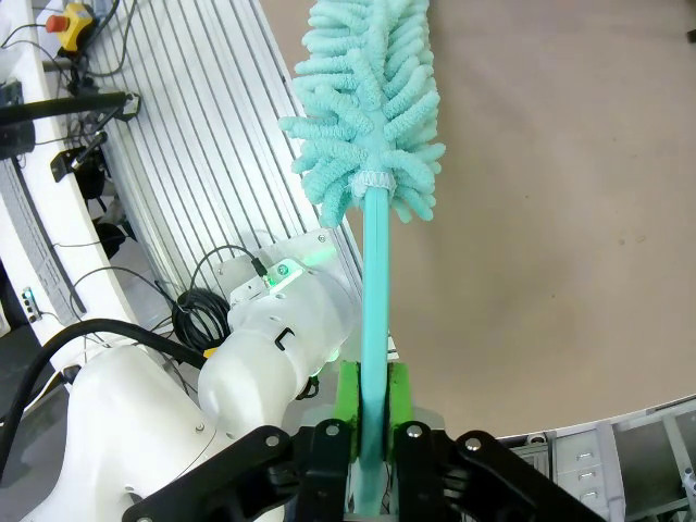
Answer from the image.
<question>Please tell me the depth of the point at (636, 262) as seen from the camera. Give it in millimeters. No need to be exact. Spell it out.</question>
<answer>two hundred ninety-nine millimetres</answer>
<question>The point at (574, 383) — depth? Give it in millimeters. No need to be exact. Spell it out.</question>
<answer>three hundred seventy-five millimetres</answer>
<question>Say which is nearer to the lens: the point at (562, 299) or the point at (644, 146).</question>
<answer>the point at (644, 146)</answer>
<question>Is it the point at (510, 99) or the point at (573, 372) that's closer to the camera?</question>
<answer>the point at (510, 99)</answer>
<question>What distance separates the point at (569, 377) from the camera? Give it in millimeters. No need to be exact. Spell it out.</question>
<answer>three hundred seventy-six millimetres</answer>
